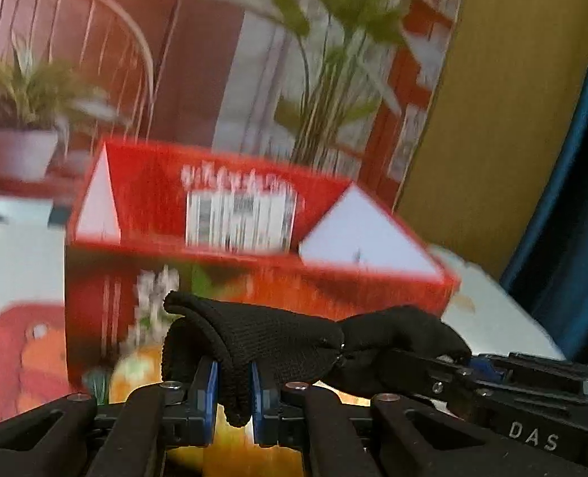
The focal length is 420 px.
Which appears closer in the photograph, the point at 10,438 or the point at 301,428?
the point at 10,438

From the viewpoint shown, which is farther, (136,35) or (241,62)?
(241,62)

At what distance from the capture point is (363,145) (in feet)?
2.51

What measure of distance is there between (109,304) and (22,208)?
0.34 m

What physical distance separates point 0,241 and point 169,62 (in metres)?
0.37

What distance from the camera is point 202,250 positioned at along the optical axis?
0.25 metres

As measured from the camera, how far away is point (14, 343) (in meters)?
0.28

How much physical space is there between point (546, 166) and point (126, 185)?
2.476 ft

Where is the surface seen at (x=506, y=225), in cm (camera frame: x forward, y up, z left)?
(78.8, 3.2, -44.2)

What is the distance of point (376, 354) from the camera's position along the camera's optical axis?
0.20 meters

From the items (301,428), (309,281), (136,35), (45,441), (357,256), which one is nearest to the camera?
(45,441)

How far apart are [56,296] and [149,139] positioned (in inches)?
14.38

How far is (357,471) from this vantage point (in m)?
0.06

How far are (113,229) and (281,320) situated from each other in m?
0.31

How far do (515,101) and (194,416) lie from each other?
32.79 inches

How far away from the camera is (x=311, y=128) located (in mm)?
722

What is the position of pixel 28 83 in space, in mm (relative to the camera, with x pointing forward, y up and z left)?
(524, 251, 398)

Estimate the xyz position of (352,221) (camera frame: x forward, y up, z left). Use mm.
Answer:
(484, 20, -68)

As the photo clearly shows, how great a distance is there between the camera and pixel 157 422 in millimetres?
80

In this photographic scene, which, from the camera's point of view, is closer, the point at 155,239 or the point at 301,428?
the point at 301,428

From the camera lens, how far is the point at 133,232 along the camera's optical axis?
45.6 cm

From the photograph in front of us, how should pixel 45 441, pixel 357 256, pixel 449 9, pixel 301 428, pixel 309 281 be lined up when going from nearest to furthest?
pixel 45 441, pixel 301 428, pixel 309 281, pixel 357 256, pixel 449 9

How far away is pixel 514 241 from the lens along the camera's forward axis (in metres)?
0.79
